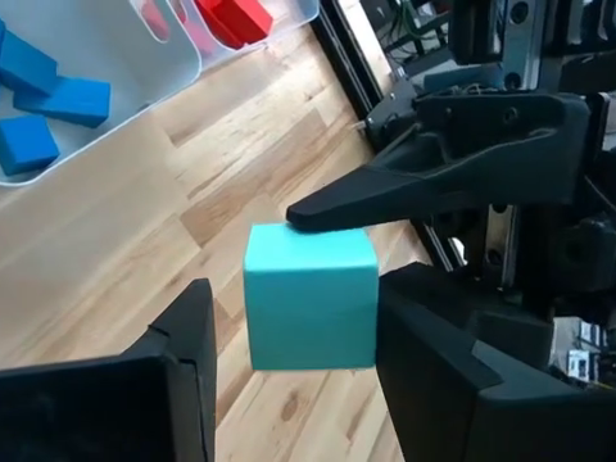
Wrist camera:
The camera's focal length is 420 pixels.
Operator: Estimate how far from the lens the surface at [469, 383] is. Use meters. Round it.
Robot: From where the picture was taken, the surface at [469, 383] is about 0.06 m away.
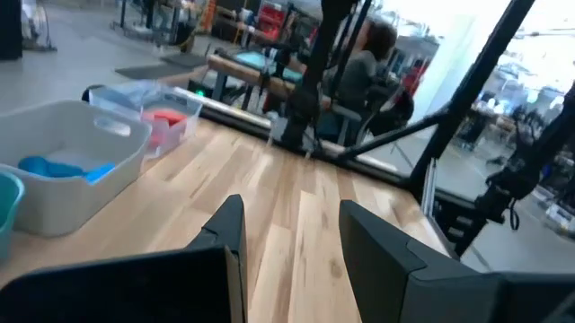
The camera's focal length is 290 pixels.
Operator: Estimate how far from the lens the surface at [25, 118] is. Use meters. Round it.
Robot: From where the picture was taken, the surface at [25, 118] is about 0.37 m away.
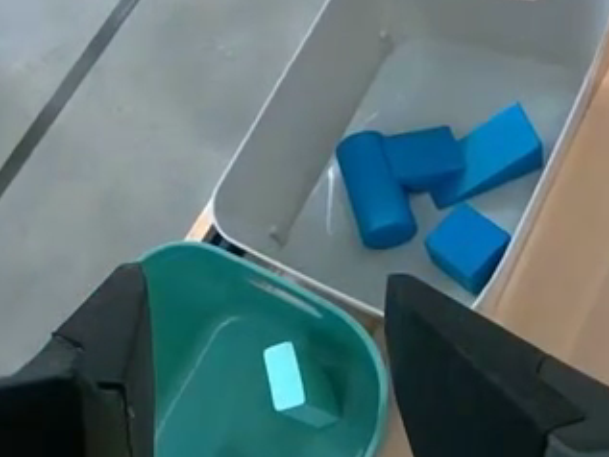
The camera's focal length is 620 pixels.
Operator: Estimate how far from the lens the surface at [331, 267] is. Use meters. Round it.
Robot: From where the picture was taken, the surface at [331, 267] is about 0.36 m away.
